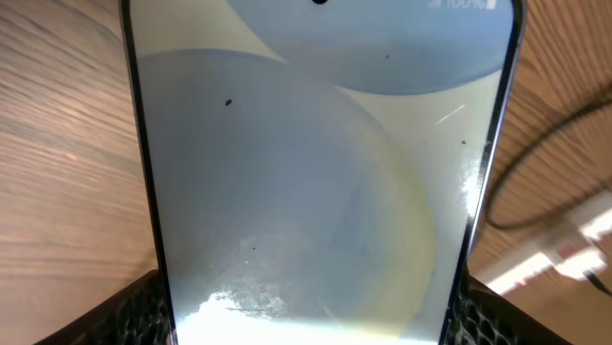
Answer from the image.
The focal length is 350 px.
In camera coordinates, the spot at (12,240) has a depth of 22.3 centimeters.
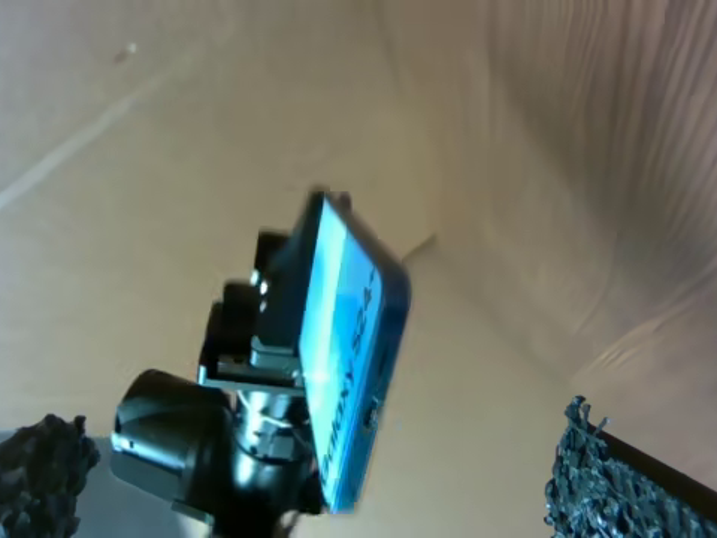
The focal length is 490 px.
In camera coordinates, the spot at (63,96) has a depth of 37.9 centimeters.
